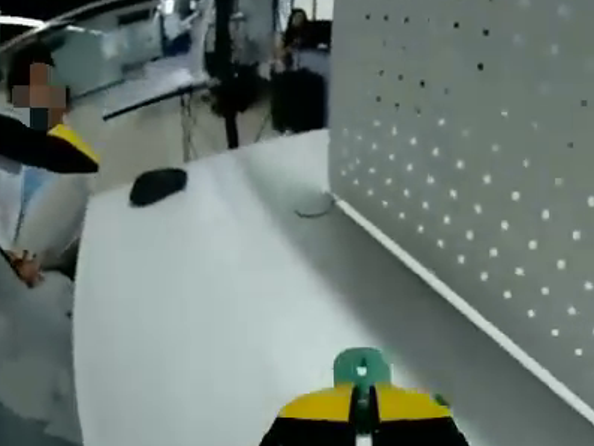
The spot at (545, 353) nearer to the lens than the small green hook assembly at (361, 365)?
no
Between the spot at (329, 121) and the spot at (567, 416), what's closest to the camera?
the spot at (567, 416)
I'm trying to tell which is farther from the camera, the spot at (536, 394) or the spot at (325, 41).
the spot at (325, 41)
